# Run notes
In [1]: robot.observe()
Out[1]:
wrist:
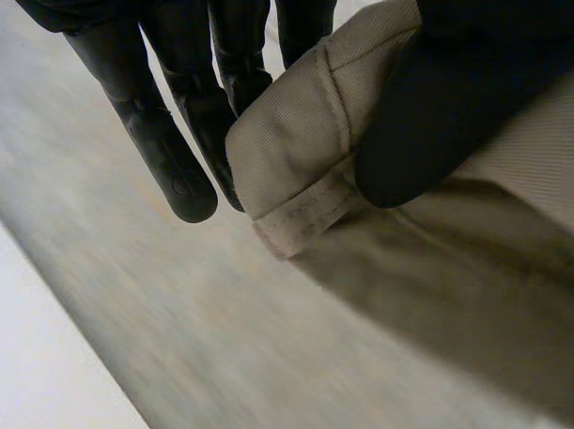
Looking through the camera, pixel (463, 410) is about 19.4 inches away.
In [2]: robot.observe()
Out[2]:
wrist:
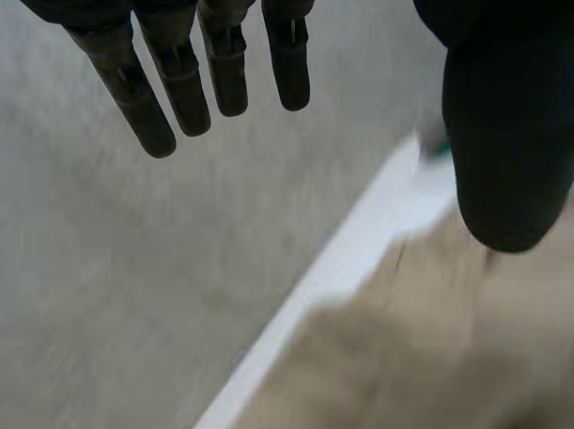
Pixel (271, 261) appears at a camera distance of 28.8 inches.
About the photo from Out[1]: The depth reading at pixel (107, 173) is 24.8 inches.
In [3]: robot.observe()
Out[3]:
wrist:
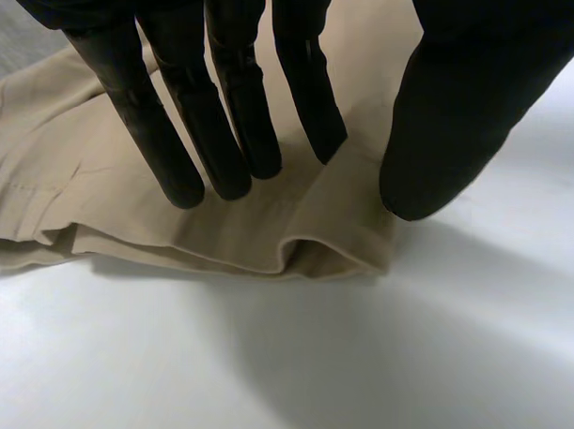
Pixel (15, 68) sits 25.2 inches from the camera.
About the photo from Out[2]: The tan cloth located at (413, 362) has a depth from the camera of 13.1 inches.
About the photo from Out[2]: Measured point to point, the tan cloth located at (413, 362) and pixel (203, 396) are 16.4 inches apart.
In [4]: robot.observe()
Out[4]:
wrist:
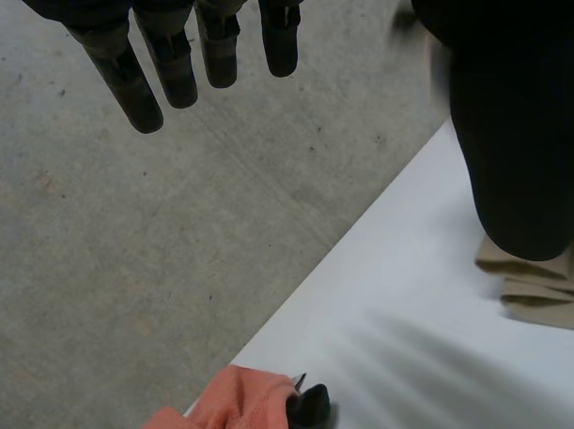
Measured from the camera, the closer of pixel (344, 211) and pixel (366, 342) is pixel (366, 342).
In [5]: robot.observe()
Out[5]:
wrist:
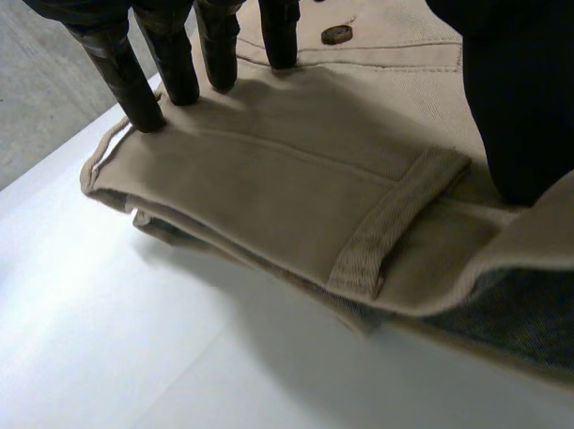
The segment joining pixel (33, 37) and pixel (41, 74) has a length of 1.9 inches.
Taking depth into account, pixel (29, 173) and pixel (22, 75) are 5.2 inches apart.
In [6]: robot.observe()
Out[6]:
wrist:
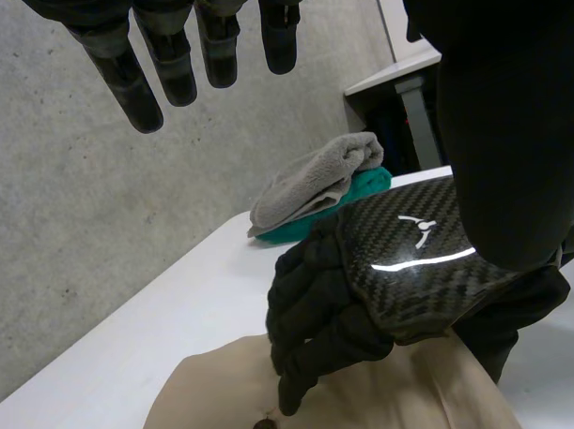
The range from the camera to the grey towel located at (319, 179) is 20.7 inches.
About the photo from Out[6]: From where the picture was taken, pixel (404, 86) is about 64.5 inches away.
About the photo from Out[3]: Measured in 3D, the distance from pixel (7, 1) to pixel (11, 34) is 1.9 inches.
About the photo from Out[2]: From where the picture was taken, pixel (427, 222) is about 20.3 inches away.
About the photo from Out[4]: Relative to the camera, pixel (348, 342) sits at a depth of 14.8 inches.
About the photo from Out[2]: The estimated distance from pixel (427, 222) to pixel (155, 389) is 19.4 inches.
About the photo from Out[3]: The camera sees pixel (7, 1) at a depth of 24.1 inches.
